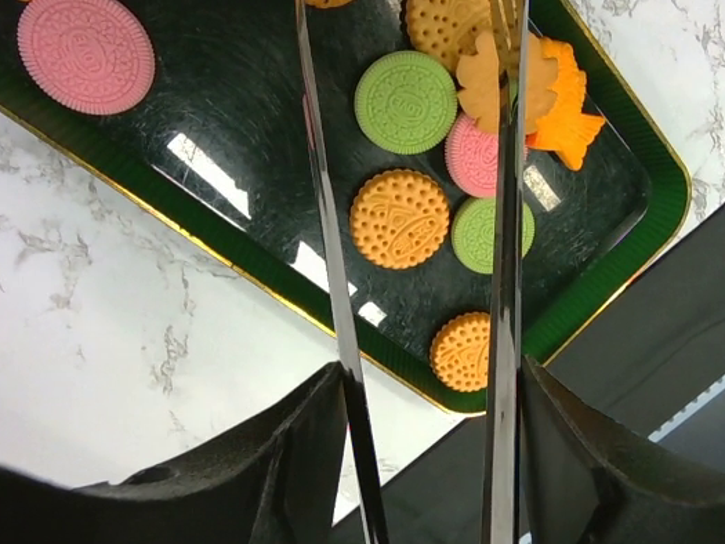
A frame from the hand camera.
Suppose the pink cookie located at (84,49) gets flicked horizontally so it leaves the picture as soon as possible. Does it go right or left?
left

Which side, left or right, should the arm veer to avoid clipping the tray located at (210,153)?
right

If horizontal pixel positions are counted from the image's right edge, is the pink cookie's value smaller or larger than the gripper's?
larger

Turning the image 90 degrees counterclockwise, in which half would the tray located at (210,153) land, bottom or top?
bottom

